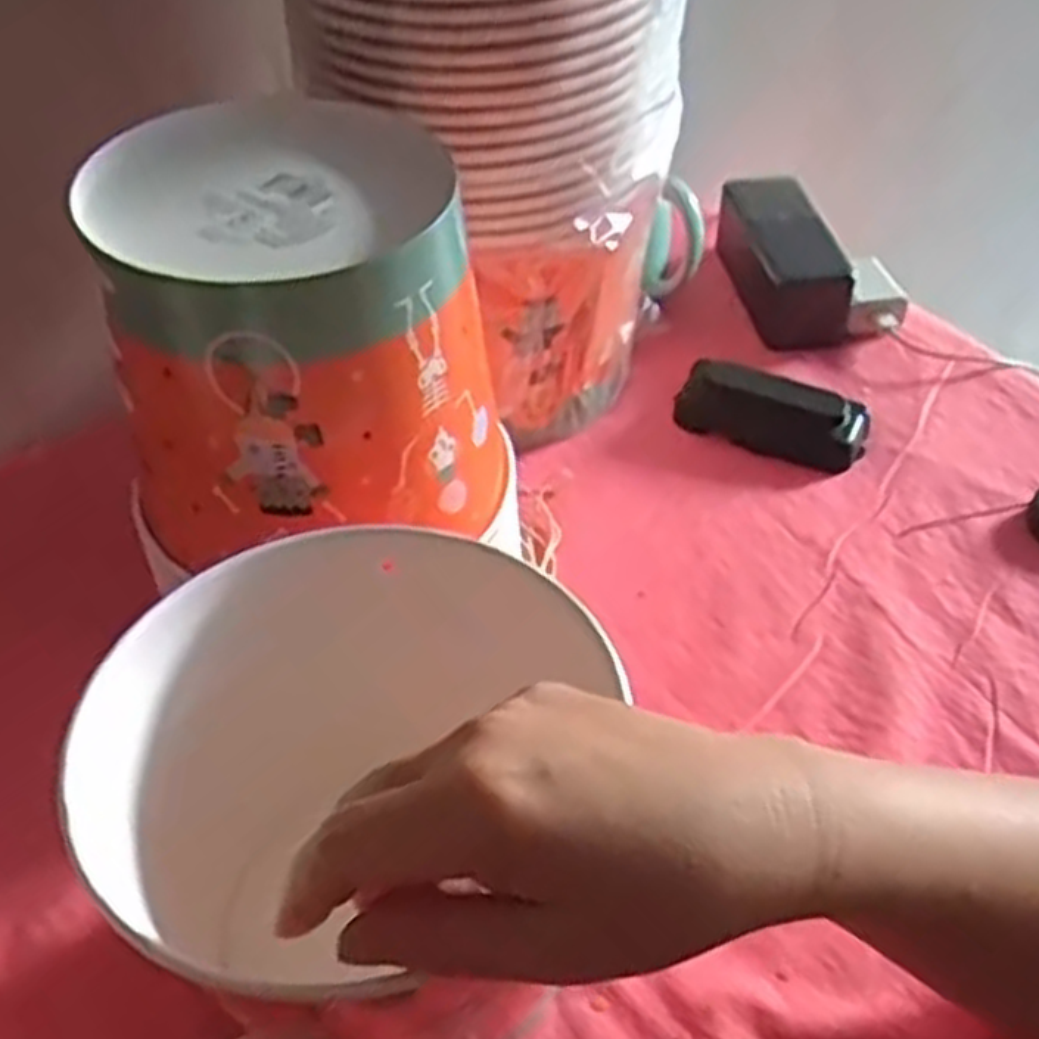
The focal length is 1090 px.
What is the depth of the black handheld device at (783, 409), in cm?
61.6
